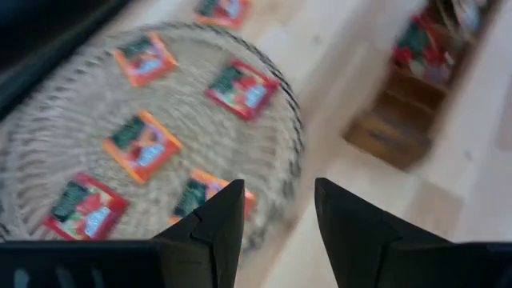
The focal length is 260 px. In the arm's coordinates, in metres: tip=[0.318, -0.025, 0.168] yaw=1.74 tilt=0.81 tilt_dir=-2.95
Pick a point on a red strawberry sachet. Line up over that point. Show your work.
Red strawberry sachet: pixel (88, 210)
Spot straight below the gripper: (272, 240)
Gap right in the picture ≈ -0.198 m
Gap up in the picture ≈ 0.030 m
Picture right, in the arm's axes = (cos(yaw), sin(yaw)) = (cos(1.74), sin(1.74)) = (-0.168, 0.986)
Picture up, in the arm's axes = (-sin(yaw), cos(yaw)) = (-0.986, -0.168)
Move = gap right * picture right + gap up * picture up = -0.198 * (-0.168, 0.986) + 0.030 * (-0.986, -0.168) = (0.004, -0.200) m
Goal = tip + move = (0.318, -0.025) + (0.004, -0.200) = (0.322, -0.225) m
Length of the move = sqrt(0.004^2 + (-0.200)^2) = 0.200 m
Lined up before the move (within 0.02 m)? 0.200 >= 0.02, so no
